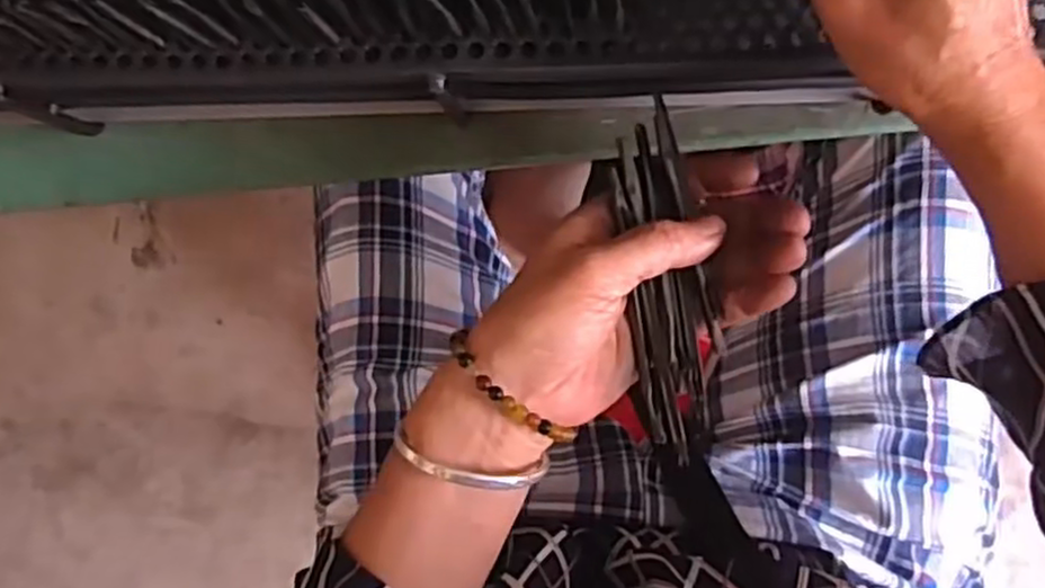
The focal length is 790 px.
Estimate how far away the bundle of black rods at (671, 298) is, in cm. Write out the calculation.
Opposite edges: (655, 94), (687, 459)
True span ≈ 15.0 cm
Span in the image = √((687 − 655)² + (459 − 94)²) = 366 px
Depth = focal length × true span ÷ span in the image = 790 × 15.0 ÷ 366 = 32.4 cm
